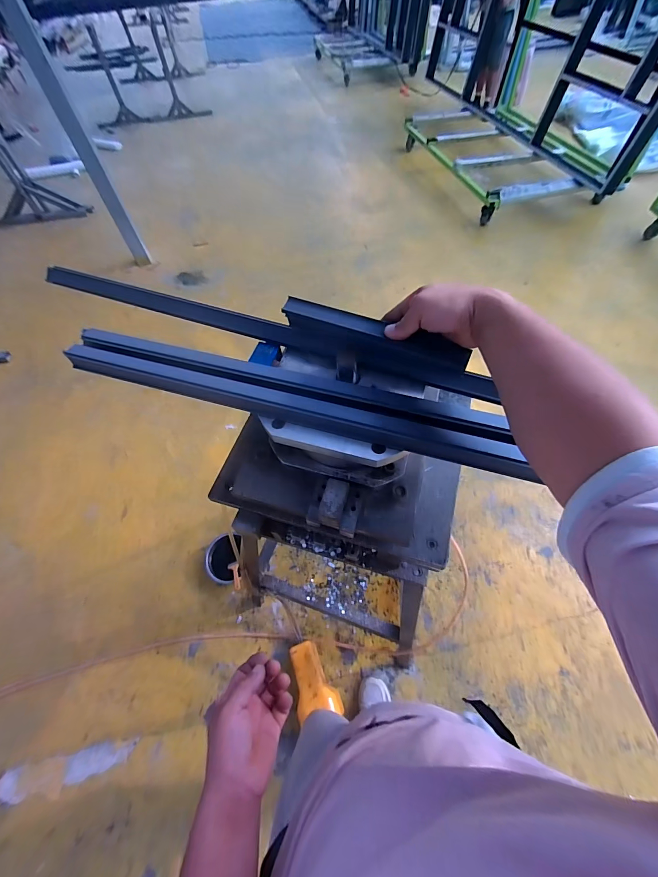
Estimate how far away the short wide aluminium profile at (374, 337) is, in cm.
47.8
